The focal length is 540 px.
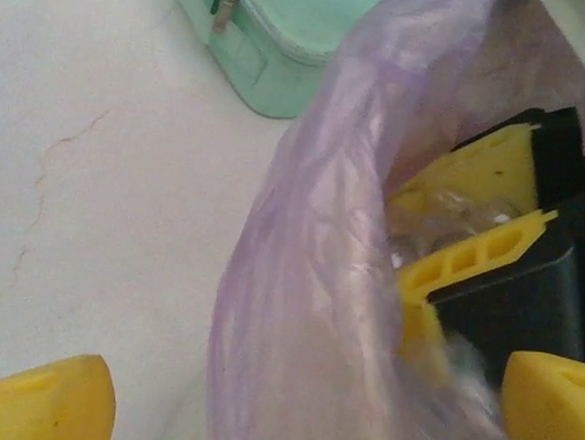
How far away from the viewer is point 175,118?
45.9 cm

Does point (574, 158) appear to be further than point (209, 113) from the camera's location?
No

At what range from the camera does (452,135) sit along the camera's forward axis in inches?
8.16

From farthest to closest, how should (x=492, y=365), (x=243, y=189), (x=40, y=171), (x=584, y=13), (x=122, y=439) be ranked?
(x=243, y=189)
(x=40, y=171)
(x=122, y=439)
(x=492, y=365)
(x=584, y=13)

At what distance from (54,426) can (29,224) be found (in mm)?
327

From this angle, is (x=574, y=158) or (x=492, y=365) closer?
(x=492, y=365)

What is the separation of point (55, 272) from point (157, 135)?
0.463ft

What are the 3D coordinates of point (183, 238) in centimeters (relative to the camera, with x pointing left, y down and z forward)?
(8.2, 1.3, 41.0)

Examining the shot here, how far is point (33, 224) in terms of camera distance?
1.216 ft

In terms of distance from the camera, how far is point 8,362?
327 millimetres

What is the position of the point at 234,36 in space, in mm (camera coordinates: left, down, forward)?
(51, -160, 462)

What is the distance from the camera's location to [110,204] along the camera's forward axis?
1.313 feet

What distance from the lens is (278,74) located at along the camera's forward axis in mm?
458

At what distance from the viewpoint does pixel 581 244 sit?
12.9 cm

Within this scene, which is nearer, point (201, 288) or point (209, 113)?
point (201, 288)

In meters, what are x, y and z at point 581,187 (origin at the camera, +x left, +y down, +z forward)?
(-0.102, -0.011, 0.189)

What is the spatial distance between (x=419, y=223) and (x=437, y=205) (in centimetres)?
1.1

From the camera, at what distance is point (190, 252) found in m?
0.41

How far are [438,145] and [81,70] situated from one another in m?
0.35

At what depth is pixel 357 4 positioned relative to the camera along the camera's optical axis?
49.9 centimetres

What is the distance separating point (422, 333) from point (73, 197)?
31.4 centimetres

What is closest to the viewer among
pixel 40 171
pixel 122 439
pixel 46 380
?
pixel 46 380

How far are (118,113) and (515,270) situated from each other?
379 millimetres
